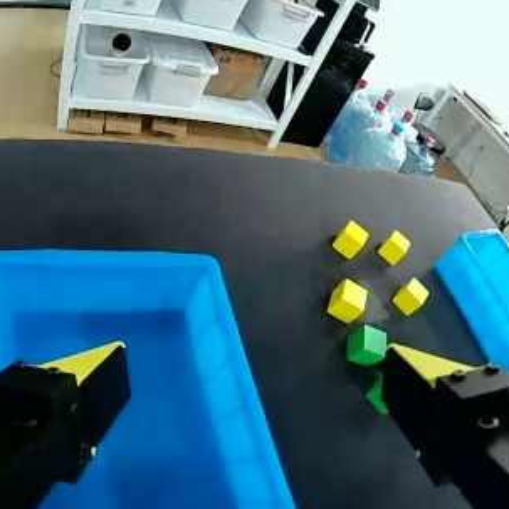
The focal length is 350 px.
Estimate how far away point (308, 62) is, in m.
1.541
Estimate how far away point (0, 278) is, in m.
0.191
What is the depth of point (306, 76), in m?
1.617
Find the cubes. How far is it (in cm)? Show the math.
Location: (343, 301)
Endpoints: (339, 320), (357, 284)
Size in the image = sqrt((357 - 339)^2 + (320 - 284)^2) = 40 px
Physical size ≈ 4.3 cm
Distance from the camera = focal length * physical size / size in the image = 350 * 4.3 / 40 = 37.6 cm
